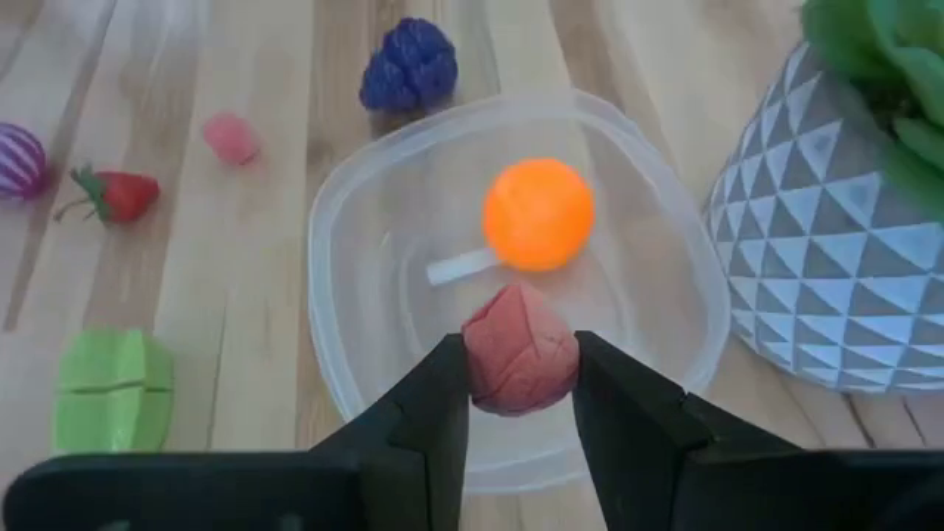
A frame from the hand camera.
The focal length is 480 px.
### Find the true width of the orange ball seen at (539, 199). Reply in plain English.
The width across the orange ball seen at (539, 199) works out to 5.0 cm.

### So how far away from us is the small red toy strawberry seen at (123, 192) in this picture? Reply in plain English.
The small red toy strawberry seen at (123, 192) is at a depth of 28.9 cm.

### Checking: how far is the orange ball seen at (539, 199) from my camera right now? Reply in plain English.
The camera depth at the orange ball seen at (539, 199) is 21.4 cm.

